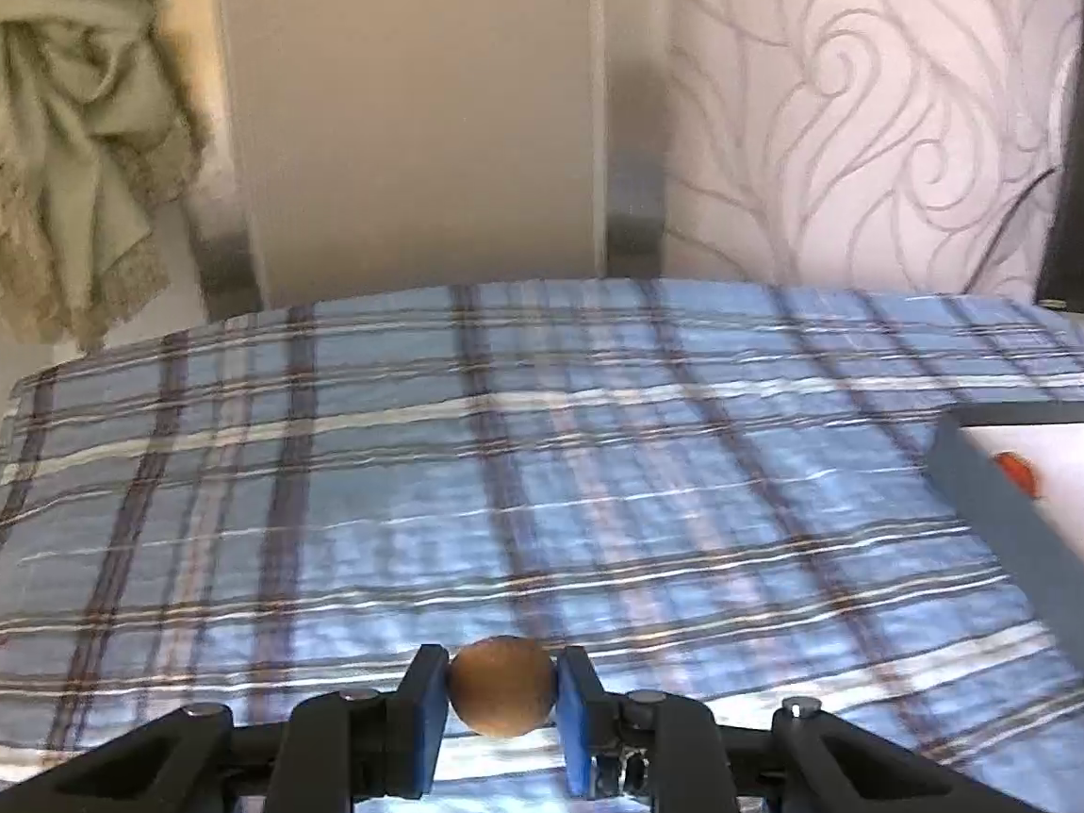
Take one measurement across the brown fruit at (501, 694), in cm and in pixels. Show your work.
True size ≈ 2.2 cm
Endpoints: (501, 636), (501, 738)
Size in the image = 738 - 636 = 102 px
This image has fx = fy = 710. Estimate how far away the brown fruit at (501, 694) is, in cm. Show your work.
Depth = focal length · true size / size in the image = 710 · 2.2 / 102 = 15.3 cm
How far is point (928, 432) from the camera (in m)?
0.37
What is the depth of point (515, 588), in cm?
28.7
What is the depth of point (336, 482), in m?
0.35
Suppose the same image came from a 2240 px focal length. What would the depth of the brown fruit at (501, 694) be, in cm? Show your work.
Depth = focal length · true size / size in the image = 2240 · 2.2 / 102 = 48.3 cm
